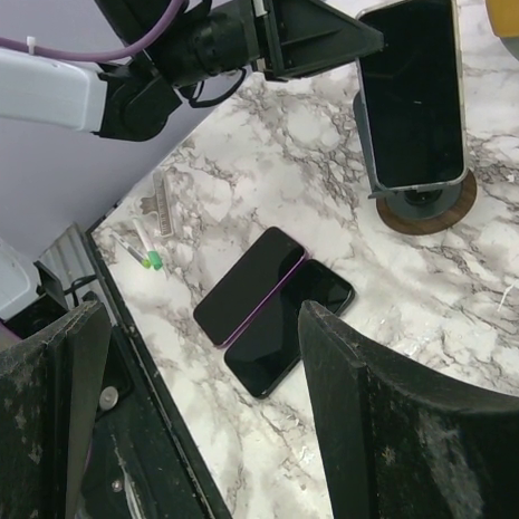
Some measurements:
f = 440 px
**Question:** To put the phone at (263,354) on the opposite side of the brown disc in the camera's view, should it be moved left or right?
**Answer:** Right

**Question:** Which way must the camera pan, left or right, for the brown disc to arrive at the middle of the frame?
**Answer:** Right

